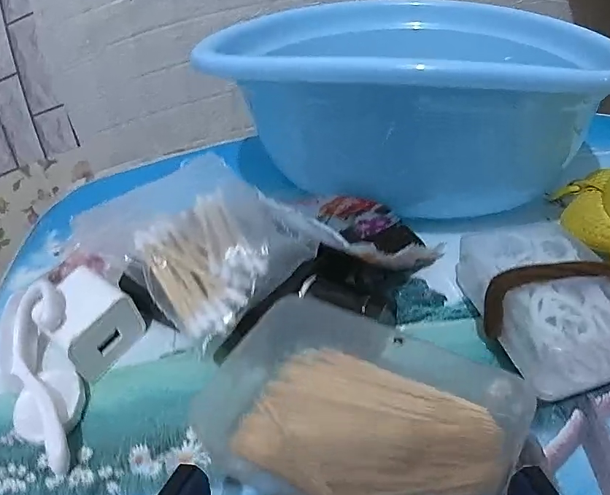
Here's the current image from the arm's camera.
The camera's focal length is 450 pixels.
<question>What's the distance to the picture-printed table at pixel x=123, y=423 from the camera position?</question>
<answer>About 159 mm from the camera.</answer>
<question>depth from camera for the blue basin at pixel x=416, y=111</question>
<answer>It's about 170 mm away.</answer>
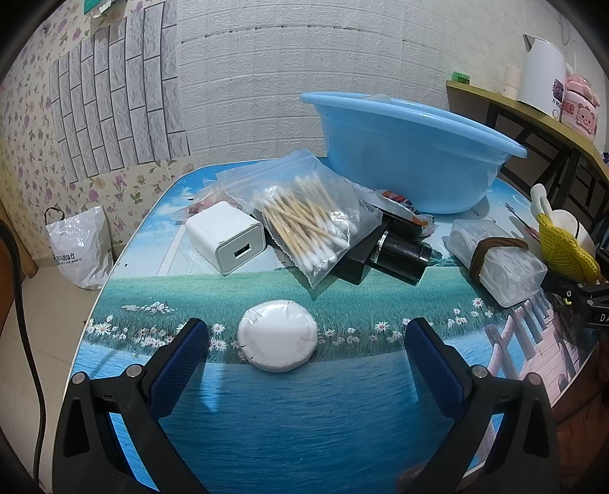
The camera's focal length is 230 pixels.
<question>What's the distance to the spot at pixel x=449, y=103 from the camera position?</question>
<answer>About 601 mm from the camera.</answer>
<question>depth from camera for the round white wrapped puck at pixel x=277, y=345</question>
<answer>It's about 103 mm away.</answer>
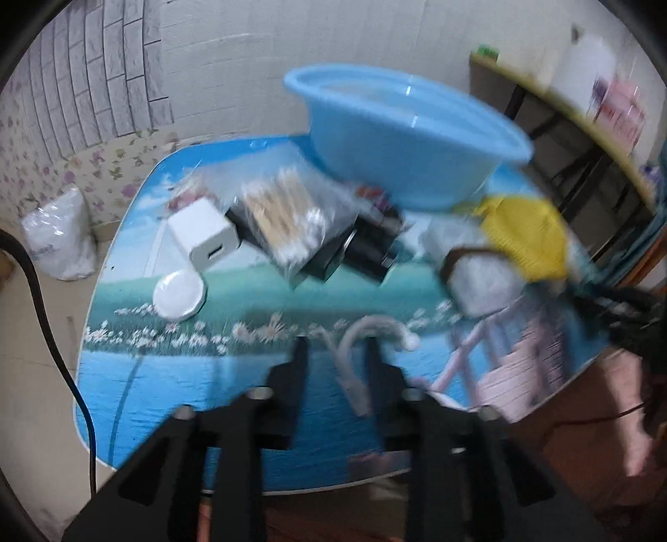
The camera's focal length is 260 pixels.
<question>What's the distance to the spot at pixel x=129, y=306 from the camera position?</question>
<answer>About 141 mm from the camera.</answer>
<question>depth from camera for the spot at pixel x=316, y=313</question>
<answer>It's about 157 mm away.</answer>
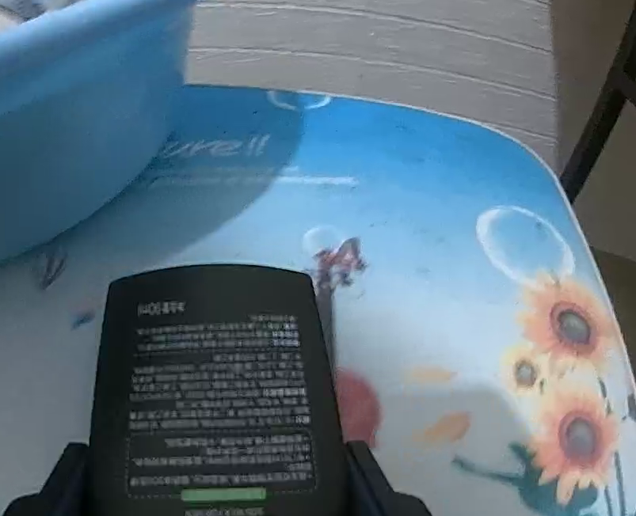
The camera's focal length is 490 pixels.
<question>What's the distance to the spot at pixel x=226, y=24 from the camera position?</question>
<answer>About 639 mm from the camera.</answer>
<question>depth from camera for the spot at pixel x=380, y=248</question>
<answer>It's about 181 mm away.</answer>
